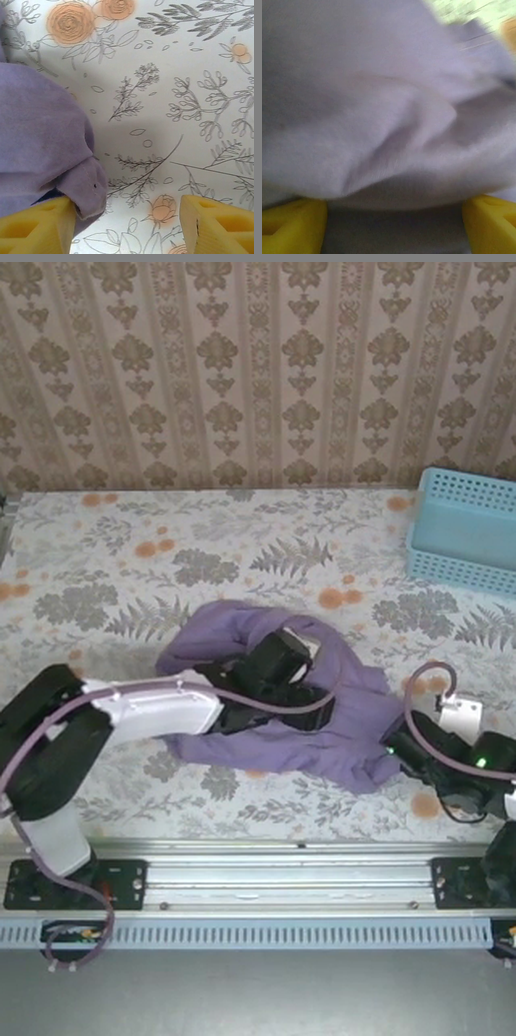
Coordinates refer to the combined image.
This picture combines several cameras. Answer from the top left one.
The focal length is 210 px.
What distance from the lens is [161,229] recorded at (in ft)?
0.475

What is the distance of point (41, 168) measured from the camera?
0.302 feet

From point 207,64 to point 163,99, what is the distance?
0.044m

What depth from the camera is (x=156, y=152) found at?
5.98 inches

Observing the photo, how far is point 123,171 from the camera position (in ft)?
0.494

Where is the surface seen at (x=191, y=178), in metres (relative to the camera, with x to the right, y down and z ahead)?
(0.047, 0.037, 0.149)

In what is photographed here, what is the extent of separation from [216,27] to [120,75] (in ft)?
0.280

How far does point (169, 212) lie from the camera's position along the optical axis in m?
0.146

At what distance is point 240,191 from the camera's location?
0.147 meters

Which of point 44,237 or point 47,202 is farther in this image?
point 47,202

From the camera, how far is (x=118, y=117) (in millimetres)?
156

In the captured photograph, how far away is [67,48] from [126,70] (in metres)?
0.051

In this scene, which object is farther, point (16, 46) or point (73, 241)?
point (16, 46)

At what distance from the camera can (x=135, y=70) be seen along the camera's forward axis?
6.32 inches

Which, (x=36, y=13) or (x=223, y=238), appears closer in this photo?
(x=223, y=238)

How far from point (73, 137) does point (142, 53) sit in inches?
3.61

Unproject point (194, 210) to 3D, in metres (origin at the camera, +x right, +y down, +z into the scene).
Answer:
(0.025, 0.031, 0.076)
